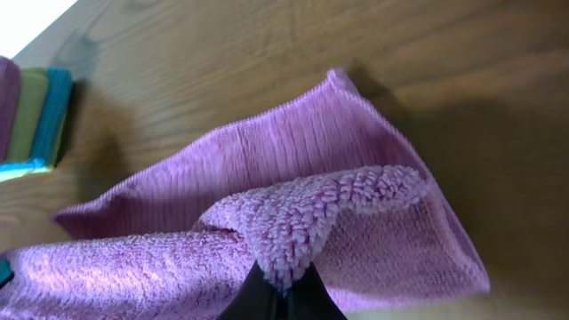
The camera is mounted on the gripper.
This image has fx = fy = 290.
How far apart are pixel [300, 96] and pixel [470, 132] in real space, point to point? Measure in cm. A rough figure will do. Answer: 10 centimeters.
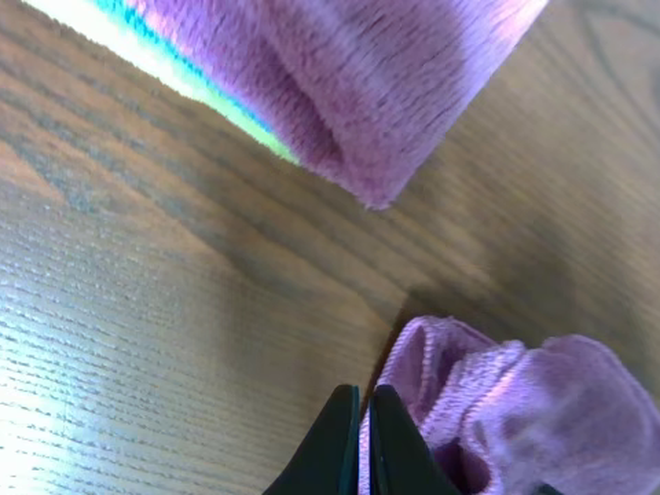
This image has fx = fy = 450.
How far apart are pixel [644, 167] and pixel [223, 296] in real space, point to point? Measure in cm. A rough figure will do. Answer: 30 centimeters.
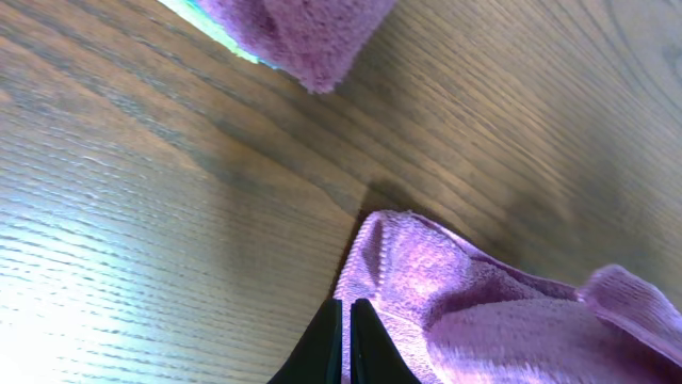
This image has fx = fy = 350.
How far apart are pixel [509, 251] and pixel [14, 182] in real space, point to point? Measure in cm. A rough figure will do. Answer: 27 centimeters.
